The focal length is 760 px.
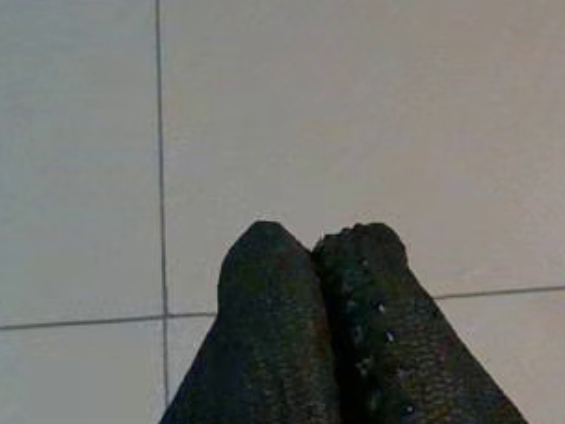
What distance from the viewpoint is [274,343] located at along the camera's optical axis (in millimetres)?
67

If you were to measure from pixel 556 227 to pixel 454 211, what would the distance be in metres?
0.091

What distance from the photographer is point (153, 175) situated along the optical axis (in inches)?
27.54

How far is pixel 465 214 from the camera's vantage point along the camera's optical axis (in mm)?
670

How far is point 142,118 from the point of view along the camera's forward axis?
71.9cm

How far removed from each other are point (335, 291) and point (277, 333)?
14 millimetres

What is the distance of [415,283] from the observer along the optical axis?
82 mm

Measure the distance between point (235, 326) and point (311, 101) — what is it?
64.7 centimetres

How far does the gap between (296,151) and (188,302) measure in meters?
0.170

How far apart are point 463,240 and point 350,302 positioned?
23.88 inches

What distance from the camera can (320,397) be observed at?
6.4 centimetres

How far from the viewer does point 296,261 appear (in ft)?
0.262

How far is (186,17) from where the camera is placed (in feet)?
2.448

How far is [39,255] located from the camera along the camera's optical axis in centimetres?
68.8

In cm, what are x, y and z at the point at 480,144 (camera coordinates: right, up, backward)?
(18.1, 6.2, -68.6)

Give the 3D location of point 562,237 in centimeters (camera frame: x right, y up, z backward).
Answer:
(24.7, -2.2, -66.3)

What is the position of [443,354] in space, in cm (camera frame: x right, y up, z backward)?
(1.5, -1.3, -7.0)
